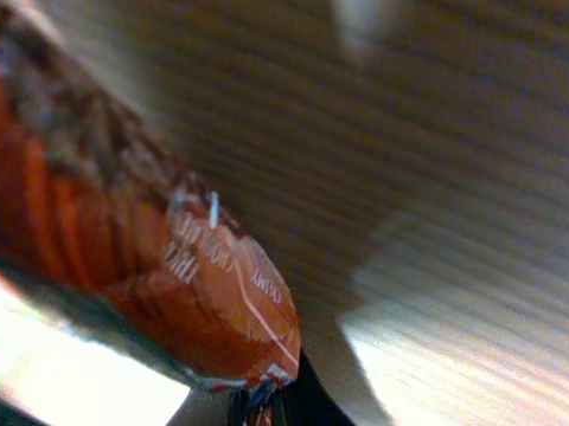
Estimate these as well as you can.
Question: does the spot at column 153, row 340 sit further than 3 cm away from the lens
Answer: Yes

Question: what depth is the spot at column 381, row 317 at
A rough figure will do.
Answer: About 8 cm

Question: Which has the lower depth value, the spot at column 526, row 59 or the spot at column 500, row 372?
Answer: The spot at column 526, row 59

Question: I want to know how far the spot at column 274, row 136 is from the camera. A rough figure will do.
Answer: About 6 cm

